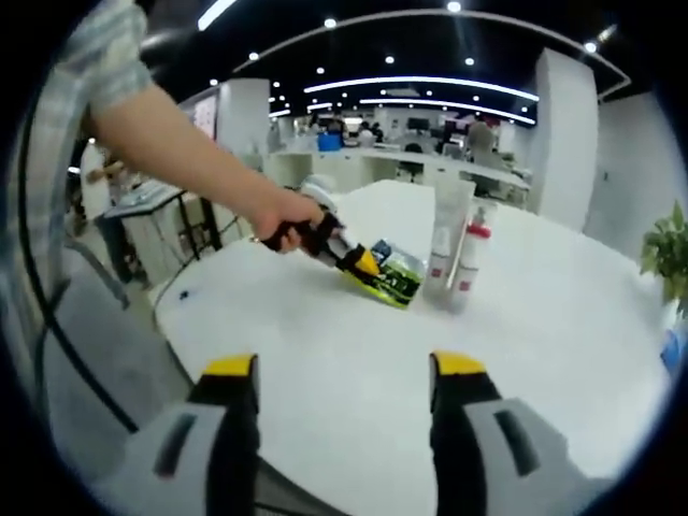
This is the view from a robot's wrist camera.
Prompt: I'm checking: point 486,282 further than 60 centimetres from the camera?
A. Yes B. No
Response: B

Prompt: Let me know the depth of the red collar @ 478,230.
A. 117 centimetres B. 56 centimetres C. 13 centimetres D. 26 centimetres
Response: D

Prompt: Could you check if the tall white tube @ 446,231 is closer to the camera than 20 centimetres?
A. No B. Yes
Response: A

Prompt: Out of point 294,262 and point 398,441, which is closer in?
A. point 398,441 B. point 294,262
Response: A

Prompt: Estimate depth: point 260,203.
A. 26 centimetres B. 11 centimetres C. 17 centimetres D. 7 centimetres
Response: A

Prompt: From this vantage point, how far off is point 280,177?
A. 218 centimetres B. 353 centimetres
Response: B

